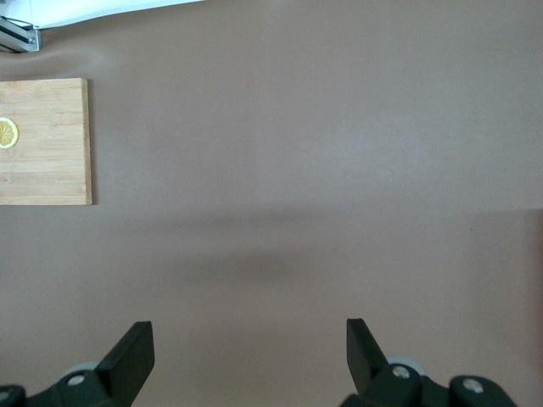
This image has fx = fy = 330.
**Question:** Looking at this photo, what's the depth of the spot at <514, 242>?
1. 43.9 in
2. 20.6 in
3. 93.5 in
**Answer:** 2

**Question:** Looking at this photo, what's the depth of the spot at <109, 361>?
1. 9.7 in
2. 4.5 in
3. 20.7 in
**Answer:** 2

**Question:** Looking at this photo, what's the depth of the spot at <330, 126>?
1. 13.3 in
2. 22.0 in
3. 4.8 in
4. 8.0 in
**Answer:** 2

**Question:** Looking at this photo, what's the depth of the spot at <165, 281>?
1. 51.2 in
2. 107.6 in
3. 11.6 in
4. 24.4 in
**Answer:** 4

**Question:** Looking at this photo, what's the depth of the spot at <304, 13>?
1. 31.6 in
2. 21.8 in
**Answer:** 2

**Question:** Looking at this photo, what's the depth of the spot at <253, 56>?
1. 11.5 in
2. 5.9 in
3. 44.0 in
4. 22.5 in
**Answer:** 4

